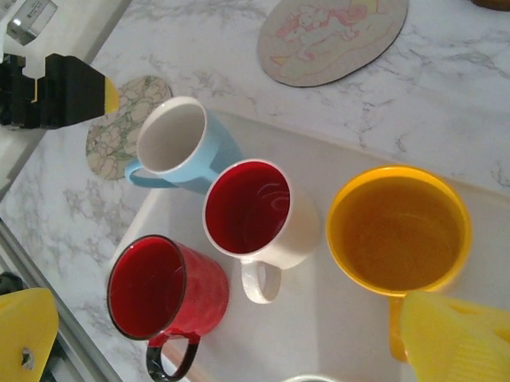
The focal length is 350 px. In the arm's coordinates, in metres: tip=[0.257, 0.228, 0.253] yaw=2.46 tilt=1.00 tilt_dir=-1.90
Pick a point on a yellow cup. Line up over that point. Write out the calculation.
Yellow cup: at (398, 223)
Spot straight below the gripper: (370, 340)
Offset right in the picture ≈ 0.040 m
Offset up in the picture ≈ 0.088 m
Picture right, in the arm's axes = (cos(yaw), sin(yaw)) = (cos(2.46), sin(2.46)) = (-0.777, 0.630)
Picture up, in the arm's axes = (-sin(yaw), cos(yaw)) = (-0.630, -0.777)
Move = offset right × picture right + offset up × picture up = 0.040 × (-0.777, 0.630) + 0.088 × (-0.630, -0.777) = (-0.087, -0.043) m
New position = tip + move = (0.257, 0.228) + (-0.087, -0.043) = (0.170, 0.185) m
Distance to move = √((-0.087)² + (-0.043)²) = 0.097 m
Lined up before the move (within 0.02 m)? 0.097 ≥ 0.02, so no
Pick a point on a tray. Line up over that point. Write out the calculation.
Tray: at (325, 324)
Spot straight below the gripper: (370, 340)
Offset right in the picture ≈ -0.034 m
Offset up in the picture ≈ 0.012 m
Picture right, in the arm's axes = (cos(yaw), sin(yaw)) = (cos(2.46), sin(2.46)) = (-0.777, 0.630)
Picture up, in the arm's axes = (-sin(yaw), cos(yaw)) = (-0.630, -0.777)
Move = offset right × picture right + offset up × picture up = -0.034 × (-0.777, 0.630) + 0.012 × (-0.630, -0.777) = (0.019, -0.031) m
New position = tip + move = (0.257, 0.228) + (0.019, -0.031) = (0.276, 0.197) m
Distance to move = √(0.019² + (-0.031)²) = 0.036 m
Lined up before the move (within 0.02 m)? 0.036 ≥ 0.02, so no
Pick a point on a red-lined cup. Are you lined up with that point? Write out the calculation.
Red-lined cup: at (168, 290)
Spot straight below the gripper: (370, 340)
Offset right in the picture ≈ -0.197 m
Offset up in the picture ≈ 0.051 m
Picture right, in the arm's axes = (cos(yaw), sin(yaw)) = (cos(2.46), sin(2.46)) = (-0.777, 0.630)
Picture up, in the arm's axes = (-sin(yaw), cos(yaw)) = (-0.630, -0.777)
Move = offset right × picture right + offset up × picture up = -0.197 × (-0.777, 0.630) + 0.051 × (-0.630, -0.777) = (0.121, -0.164) m
New position = tip + move = (0.257, 0.228) + (0.121, -0.164) = (0.378, 0.064) m
Distance to move = √(0.121² + (-0.164)²) = 0.204 m
Lined up (within 0.02 m)? 0.204 ≥ 0.02, so no
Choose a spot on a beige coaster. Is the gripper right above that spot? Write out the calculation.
Beige coaster: at (339, 19)
Spot straight below the gripper: (370, 340)
Offset right in the picture ≈ 0.028 m, ignoring height (the point only appears left of the landing spot because of the viewpoint)
Offset up in the picture ≈ 0.347 m
Picture right, in the arm's axes = (cos(yaw), sin(yaw)) = (cos(2.46), sin(2.46)) = (-0.777, 0.630)
Picture up, in the arm's axes = (-sin(yaw), cos(yaw)) = (-0.630, -0.777)
Move = offset right × picture right + offset up × picture up = 0.028 × (-0.777, 0.630) + 0.347 × (-0.630, -0.777) = (-0.240, -0.252) m
New position = tip + move = (0.257, 0.228) + (-0.240, -0.252) = (0.017, -0.024) m
Distance to move = √((-0.240)² + (-0.252)²) = 0.348 m
Lined up (within 0.02 m)? 0.348 ≥ 0.02, so no
